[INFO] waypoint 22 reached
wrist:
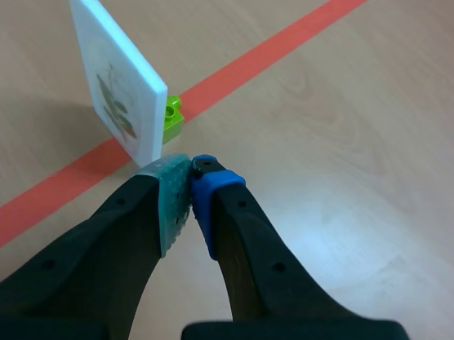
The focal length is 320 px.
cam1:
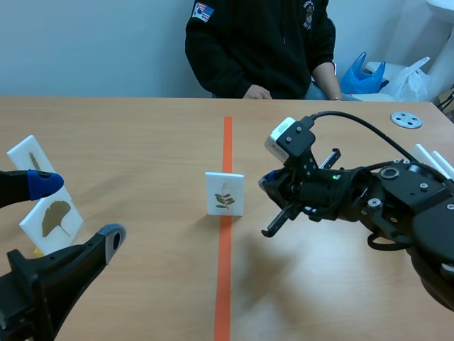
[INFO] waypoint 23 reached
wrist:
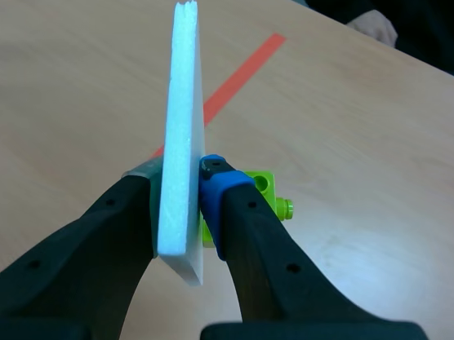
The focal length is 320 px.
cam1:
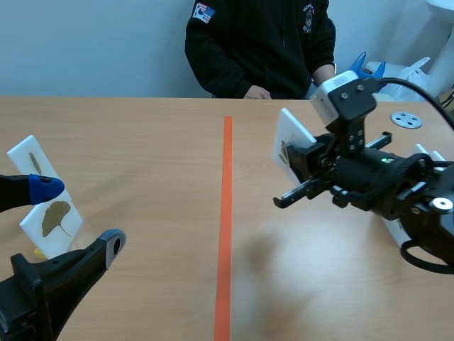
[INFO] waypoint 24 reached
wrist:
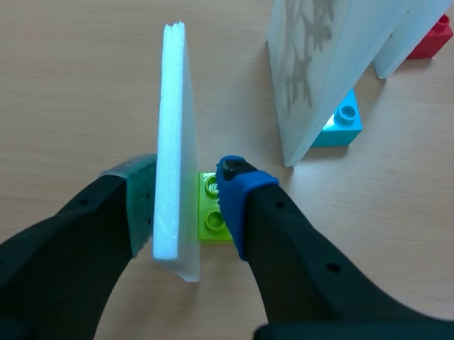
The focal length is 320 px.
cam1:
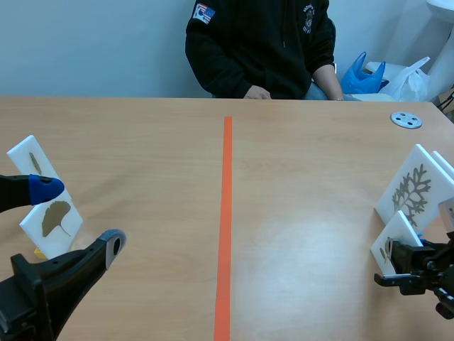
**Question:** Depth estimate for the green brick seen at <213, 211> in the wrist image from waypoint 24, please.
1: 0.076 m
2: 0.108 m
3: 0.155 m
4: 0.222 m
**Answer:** 3

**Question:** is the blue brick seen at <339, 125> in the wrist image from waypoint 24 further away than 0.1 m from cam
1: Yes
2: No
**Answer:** 1

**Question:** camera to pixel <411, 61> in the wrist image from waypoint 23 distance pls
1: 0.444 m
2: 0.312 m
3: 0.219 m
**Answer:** 1

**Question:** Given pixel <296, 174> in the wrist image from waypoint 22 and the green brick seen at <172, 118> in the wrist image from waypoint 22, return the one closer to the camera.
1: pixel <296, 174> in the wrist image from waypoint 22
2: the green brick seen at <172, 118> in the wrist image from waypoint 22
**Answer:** 2

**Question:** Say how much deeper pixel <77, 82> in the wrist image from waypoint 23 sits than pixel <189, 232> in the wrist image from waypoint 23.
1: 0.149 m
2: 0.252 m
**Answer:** 2

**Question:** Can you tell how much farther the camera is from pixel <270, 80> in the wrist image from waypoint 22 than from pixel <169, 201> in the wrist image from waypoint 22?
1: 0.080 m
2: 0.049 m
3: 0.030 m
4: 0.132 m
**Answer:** 4

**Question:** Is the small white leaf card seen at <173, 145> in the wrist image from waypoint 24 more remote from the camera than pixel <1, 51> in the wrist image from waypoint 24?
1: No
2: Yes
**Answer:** 1

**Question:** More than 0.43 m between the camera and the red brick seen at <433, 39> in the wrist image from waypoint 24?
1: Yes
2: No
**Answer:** 2

